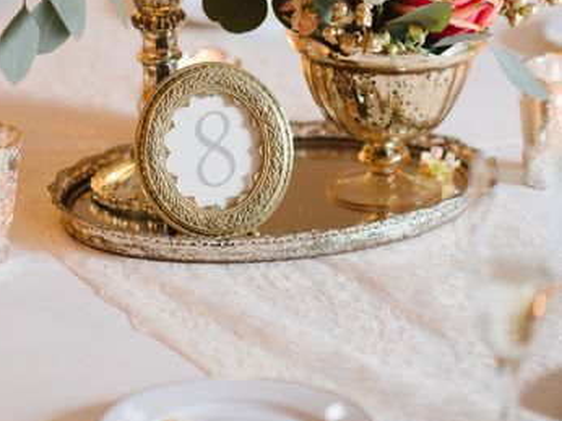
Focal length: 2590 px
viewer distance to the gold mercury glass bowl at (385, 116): 2.13 meters
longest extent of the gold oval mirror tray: 0.33 meters
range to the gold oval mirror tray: 2.08 meters
